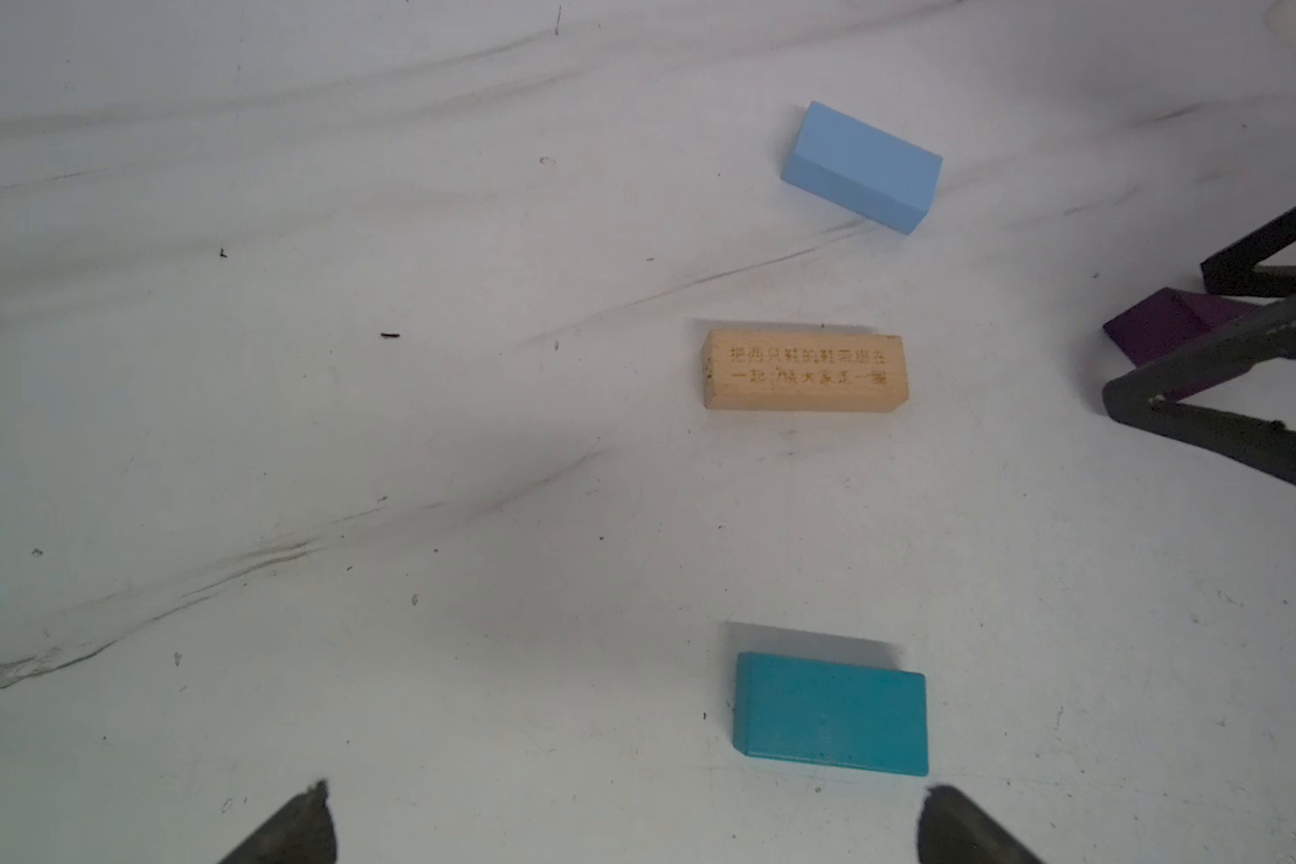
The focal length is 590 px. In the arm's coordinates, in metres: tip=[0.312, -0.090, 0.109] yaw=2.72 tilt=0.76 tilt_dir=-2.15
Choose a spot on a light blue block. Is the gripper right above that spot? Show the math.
Light blue block: at (851, 163)
Where the gripper would land: (554, 735)
Gap right in the image ~ 0.116 m
Gap up in the image ~ 0.201 m
Image right, in the arm's axes = (cos(yaw), sin(yaw)) = (cos(2.72), sin(2.72)) = (-0.912, 0.409)
Image up, in the arm's axes = (-sin(yaw), cos(yaw)) = (-0.409, -0.912)
Move = gap right * image right + gap up * image up = 0.116 * (-0.912, 0.409) + 0.201 * (-0.409, -0.912) = (-0.188, -0.136) m
Target = tip + move = (0.312, -0.090) + (-0.188, -0.136) = (0.124, -0.226) m
Distance to move = sqrt((-0.188)**2 + (-0.136)**2) = 0.232 m
Lined up (within 0.02 m)? 0.232 >= 0.02, so no
